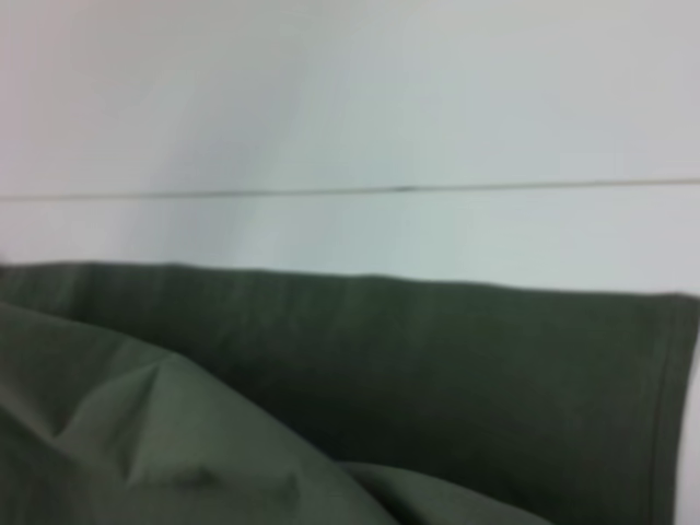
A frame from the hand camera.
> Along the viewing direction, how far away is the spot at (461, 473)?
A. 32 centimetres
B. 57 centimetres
A
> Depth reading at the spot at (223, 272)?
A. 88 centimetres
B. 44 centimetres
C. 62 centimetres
B
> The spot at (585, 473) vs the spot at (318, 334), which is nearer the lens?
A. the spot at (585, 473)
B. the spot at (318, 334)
A
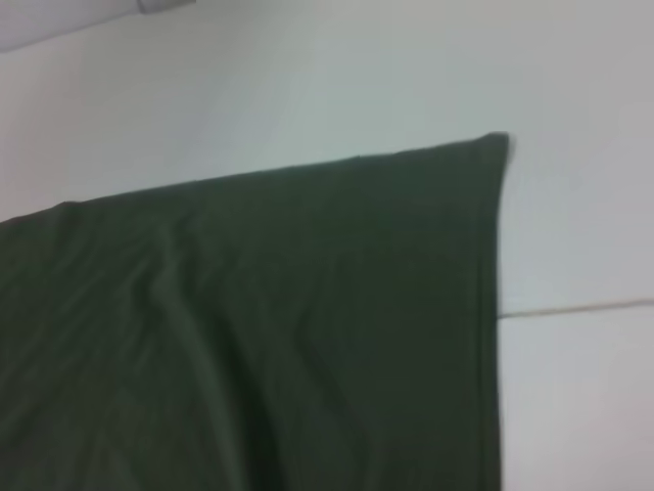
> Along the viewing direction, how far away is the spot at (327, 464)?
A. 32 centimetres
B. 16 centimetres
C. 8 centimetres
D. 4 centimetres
A
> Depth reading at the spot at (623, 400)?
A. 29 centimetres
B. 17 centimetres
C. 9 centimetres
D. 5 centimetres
A
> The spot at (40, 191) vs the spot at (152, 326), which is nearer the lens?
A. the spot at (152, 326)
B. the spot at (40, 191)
A
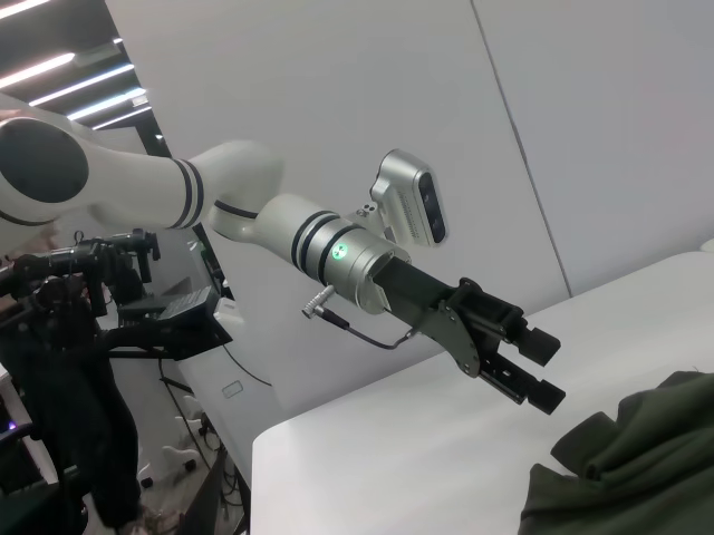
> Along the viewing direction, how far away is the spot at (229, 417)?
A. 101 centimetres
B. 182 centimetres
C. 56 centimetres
B
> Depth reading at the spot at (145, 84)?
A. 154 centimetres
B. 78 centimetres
B
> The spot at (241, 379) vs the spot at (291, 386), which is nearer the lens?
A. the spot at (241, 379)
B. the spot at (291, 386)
B
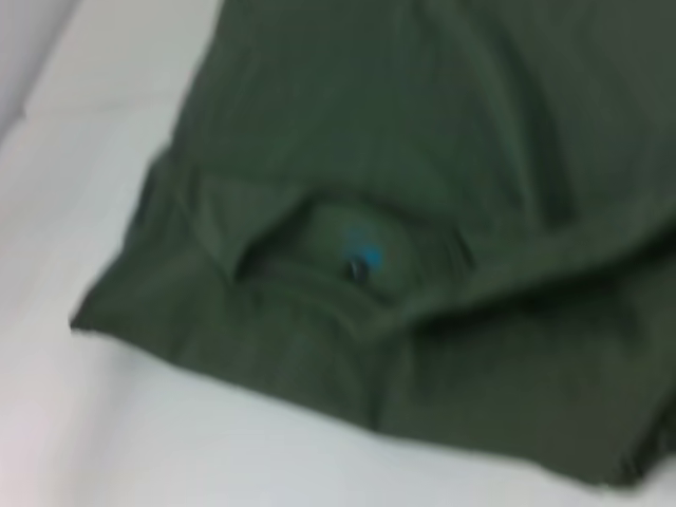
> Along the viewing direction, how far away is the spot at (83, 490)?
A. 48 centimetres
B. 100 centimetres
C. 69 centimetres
A
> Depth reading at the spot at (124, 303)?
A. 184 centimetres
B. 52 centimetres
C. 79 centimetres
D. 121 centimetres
B
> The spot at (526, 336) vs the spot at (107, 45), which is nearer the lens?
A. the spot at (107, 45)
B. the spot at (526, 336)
B
